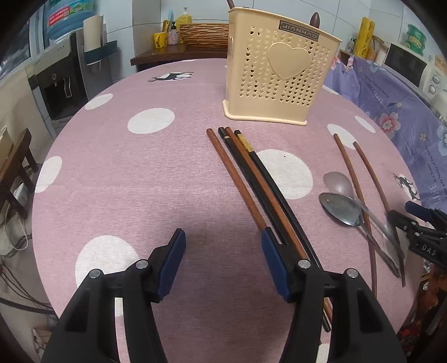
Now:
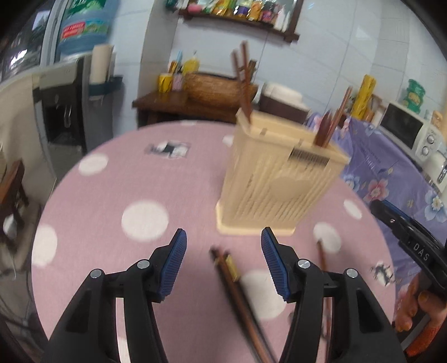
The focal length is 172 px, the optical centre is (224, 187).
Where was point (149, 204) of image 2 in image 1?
[155, 109]
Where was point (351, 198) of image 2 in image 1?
[362, 117]
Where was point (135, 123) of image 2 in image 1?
hidden
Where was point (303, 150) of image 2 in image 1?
[292, 23]
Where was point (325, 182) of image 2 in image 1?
[323, 59]
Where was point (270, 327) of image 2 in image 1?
[299, 209]
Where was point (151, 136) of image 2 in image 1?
[152, 73]
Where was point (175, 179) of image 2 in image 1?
[179, 91]
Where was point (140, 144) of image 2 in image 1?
[143, 78]
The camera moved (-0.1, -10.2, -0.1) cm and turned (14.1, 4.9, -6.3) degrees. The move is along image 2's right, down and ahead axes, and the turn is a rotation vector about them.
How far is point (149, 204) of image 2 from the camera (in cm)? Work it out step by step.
In image 1: (155, 109)
Lens distortion: too large to triangulate
Estimated depth ~ 25.3 cm
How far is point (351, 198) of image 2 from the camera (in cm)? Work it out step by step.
In image 1: (362, 117)
Lens distortion: too large to triangulate
Estimated depth ~ 41.4 cm
